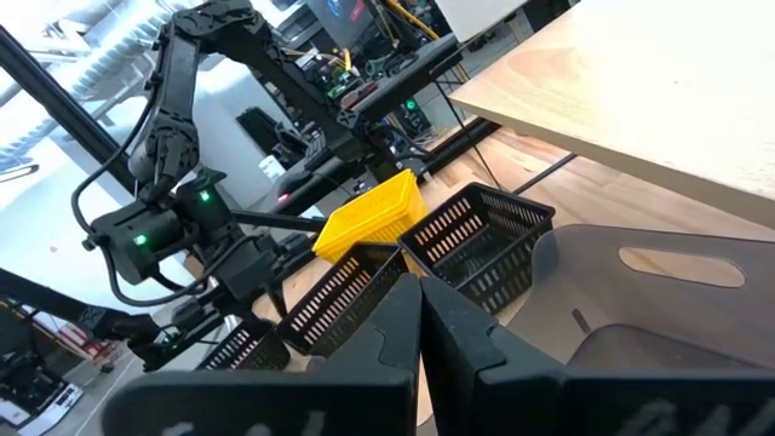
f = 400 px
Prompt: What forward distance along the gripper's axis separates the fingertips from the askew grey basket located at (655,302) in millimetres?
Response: 100

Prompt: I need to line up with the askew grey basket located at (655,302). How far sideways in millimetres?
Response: right: 147

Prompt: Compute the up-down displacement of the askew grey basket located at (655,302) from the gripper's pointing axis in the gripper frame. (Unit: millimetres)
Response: down: 69

